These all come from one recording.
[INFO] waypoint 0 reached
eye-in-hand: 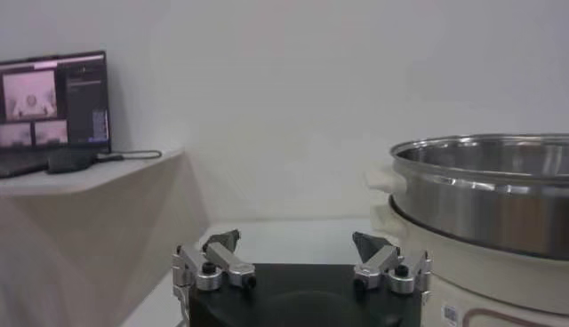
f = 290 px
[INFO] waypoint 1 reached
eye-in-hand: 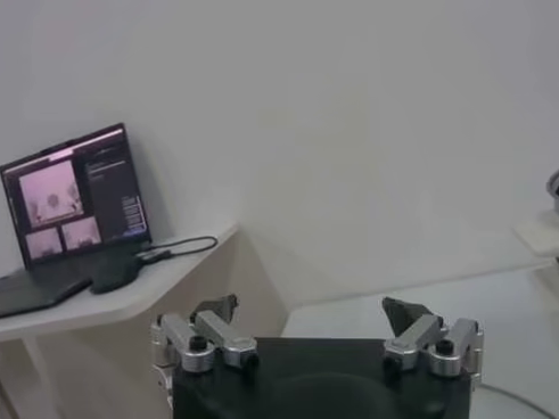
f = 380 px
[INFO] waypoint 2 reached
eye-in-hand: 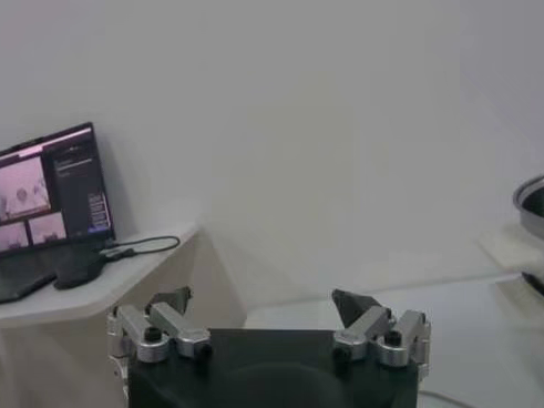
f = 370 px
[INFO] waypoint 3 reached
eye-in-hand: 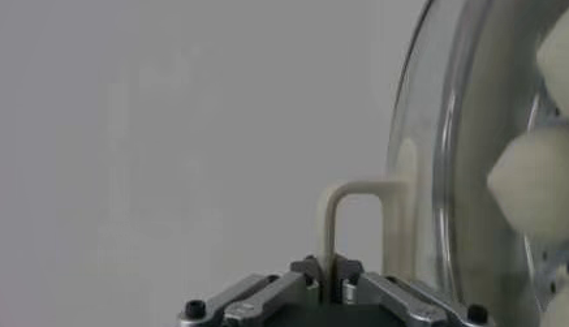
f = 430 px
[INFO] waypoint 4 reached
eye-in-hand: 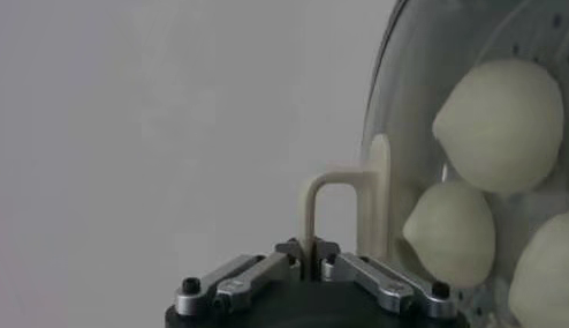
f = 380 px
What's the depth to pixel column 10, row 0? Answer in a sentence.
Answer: The camera is separated from pixel column 10, row 0 by 49.9 centimeters.
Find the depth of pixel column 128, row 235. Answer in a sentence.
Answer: Pixel column 128, row 235 appears at a camera distance of 52.4 centimeters.
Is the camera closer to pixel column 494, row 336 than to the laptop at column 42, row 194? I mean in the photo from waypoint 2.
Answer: yep
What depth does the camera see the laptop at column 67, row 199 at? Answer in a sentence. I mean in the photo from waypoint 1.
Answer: The camera is separated from the laptop at column 67, row 199 by 82.7 centimeters.
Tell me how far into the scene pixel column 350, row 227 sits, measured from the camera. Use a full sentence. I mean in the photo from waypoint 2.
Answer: The camera's distance to pixel column 350, row 227 comes out to 69.4 centimeters.
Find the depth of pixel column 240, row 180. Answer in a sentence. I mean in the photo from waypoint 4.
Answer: Looking through the camera, pixel column 240, row 180 is about 53.2 centimeters away.
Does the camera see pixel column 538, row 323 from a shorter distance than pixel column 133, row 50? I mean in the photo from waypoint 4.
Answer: yep
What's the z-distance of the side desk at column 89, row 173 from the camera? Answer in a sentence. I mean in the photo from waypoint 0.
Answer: The camera sees the side desk at column 89, row 173 at a depth of 51.0 centimeters.
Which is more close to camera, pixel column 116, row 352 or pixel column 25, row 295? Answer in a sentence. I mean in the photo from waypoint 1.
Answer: Of pixel column 25, row 295 and pixel column 116, row 352, the one nearer the lens is pixel column 25, row 295.
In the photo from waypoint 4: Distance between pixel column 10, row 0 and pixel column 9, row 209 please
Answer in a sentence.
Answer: Taking depth into account, pixel column 10, row 0 and pixel column 9, row 209 are 27.8 centimeters apart.
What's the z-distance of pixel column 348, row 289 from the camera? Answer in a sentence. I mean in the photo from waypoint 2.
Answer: The range from the camera to pixel column 348, row 289 is 71.9 centimeters.
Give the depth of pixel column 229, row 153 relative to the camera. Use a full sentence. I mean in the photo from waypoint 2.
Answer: The camera's distance to pixel column 229, row 153 comes out to 70.7 centimeters.
